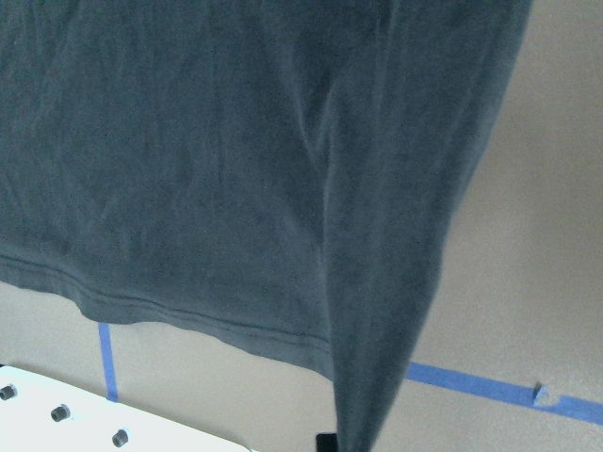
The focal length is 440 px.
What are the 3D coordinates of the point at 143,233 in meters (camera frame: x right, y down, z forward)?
(-0.094, 0.005, 0.258)

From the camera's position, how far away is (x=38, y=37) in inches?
10.08

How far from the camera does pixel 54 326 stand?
0.32m

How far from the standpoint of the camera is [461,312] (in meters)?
0.20

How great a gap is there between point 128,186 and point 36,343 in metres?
0.17

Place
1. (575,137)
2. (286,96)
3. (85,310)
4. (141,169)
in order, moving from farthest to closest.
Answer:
(85,310), (141,169), (286,96), (575,137)

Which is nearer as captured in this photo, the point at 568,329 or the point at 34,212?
the point at 568,329

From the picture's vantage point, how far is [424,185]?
18.0 centimetres

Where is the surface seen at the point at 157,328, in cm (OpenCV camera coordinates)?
(-9.3, 6.7, 28.0)

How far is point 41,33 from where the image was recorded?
0.835 feet

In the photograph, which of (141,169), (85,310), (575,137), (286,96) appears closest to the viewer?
(575,137)

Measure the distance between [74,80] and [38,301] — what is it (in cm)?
17.3

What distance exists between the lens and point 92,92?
0.823 feet

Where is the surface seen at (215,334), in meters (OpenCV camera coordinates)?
(-0.051, 0.064, 0.255)

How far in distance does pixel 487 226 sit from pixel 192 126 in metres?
0.15

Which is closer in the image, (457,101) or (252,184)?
(457,101)

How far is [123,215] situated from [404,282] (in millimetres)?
174

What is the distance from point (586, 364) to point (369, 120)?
13.8 cm

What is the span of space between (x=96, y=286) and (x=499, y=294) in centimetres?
23.3

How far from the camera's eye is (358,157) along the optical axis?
0.19 m

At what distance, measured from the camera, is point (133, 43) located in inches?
9.21

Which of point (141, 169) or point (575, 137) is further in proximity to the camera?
point (141, 169)

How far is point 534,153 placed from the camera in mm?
173
